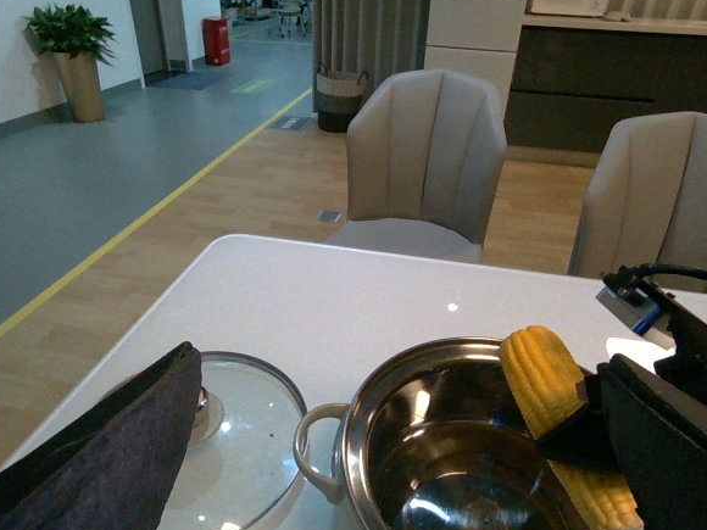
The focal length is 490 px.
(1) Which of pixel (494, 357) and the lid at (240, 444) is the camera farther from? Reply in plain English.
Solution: Between the lid at (240, 444) and pixel (494, 357), the one that lies farther from the camera is the lid at (240, 444).
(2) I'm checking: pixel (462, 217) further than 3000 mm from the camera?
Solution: Nope
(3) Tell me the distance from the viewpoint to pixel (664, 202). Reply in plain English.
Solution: Along the camera's viewing axis, pixel (664, 202) is 1122 mm out.
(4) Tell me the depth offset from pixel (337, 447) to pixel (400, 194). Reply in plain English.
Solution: Subtracting the depth of pixel (337, 447) from that of pixel (400, 194) gives 1259 mm.
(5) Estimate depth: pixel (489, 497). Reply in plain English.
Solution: In this image, the depth of pixel (489, 497) is roughly 407 mm.
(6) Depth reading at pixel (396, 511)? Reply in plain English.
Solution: In camera coordinates, pixel (396, 511) has a depth of 392 mm.
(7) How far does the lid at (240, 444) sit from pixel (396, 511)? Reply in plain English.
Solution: Pixel (396, 511) and the lid at (240, 444) are 179 mm apart.
